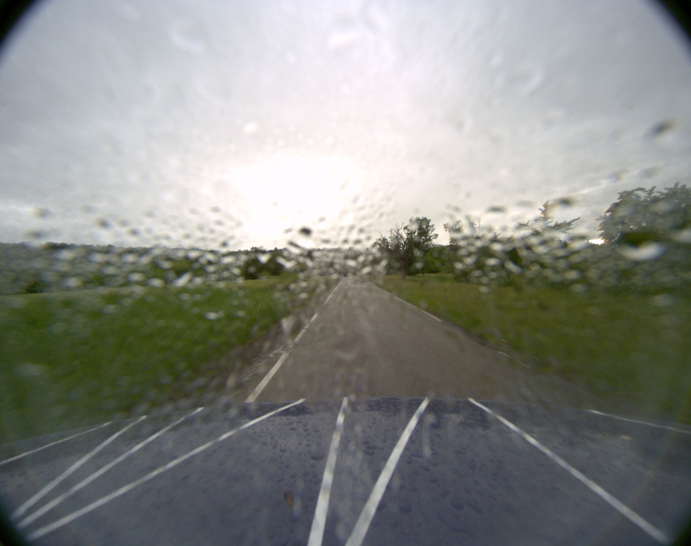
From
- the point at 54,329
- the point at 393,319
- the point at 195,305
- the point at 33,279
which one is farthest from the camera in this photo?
the point at 33,279

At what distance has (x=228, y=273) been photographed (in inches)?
2902

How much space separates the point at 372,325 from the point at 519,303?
7.93 m

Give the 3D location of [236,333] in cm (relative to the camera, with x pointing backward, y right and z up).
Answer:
(-589, -268, -139)

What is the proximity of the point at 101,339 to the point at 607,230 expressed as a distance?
113 ft

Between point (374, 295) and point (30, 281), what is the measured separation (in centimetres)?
9160

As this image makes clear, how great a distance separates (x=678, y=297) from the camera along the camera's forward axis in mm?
16157

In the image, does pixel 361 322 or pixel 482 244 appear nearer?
pixel 361 322

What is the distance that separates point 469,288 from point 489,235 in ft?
31.6

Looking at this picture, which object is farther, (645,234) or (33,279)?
(33,279)

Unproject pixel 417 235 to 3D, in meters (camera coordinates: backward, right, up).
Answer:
(-38.07, 11.11, 6.31)

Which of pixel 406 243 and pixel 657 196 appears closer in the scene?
pixel 657 196

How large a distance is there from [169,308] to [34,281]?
90.5m

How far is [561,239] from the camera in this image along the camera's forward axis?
74.5ft

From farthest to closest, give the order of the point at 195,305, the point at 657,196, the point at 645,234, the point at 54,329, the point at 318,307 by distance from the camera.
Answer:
the point at 657,196, the point at 645,234, the point at 318,307, the point at 195,305, the point at 54,329

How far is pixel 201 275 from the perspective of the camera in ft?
230

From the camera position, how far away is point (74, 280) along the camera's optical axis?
65.0 m

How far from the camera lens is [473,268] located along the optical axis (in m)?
25.8

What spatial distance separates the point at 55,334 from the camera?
5.69 meters

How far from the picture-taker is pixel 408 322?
8.84 m

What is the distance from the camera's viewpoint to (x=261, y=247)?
73.3 m

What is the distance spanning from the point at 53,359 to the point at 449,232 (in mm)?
32479

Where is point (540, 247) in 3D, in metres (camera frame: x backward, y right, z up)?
(-26.93, 21.51, 3.19)
